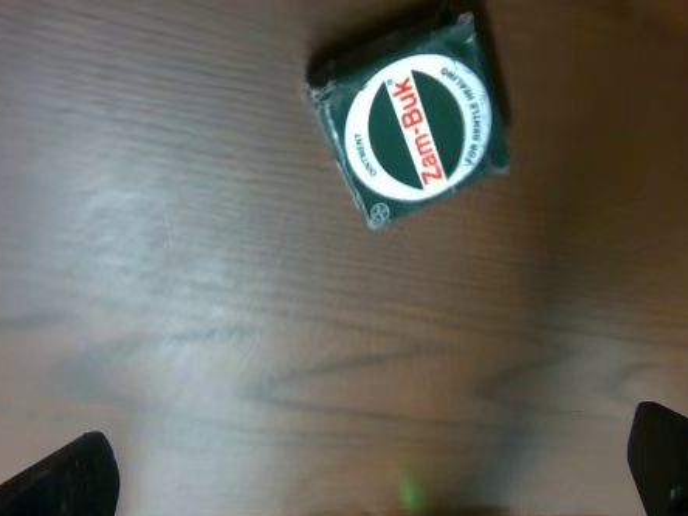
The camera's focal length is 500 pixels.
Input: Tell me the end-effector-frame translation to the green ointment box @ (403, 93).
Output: right: 16 millimeters, up: 56 millimeters, forward: 118 millimeters
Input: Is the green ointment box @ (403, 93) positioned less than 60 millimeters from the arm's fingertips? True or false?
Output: false
